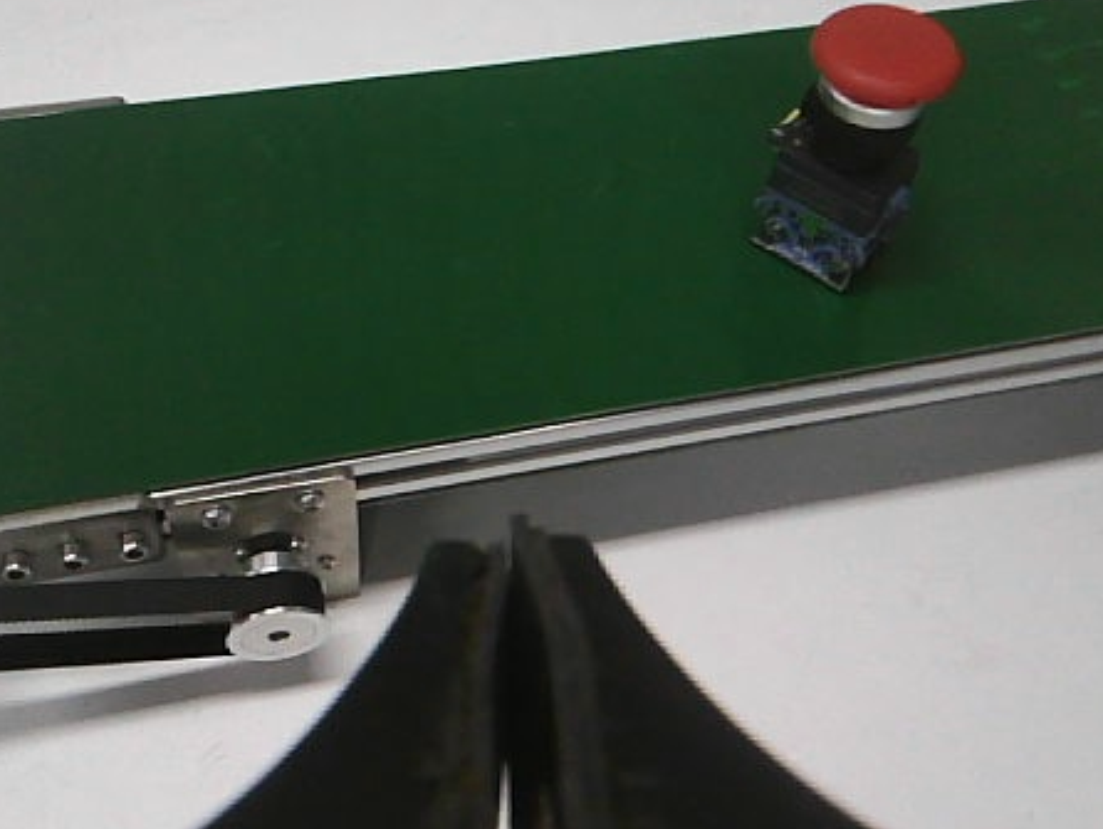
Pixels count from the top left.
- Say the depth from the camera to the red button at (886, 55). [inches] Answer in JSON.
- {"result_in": 12.1}
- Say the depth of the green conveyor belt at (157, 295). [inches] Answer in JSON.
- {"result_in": 13.9}
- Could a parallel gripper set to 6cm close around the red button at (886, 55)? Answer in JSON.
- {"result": true}
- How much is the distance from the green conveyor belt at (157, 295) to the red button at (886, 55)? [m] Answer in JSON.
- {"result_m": 0.211}
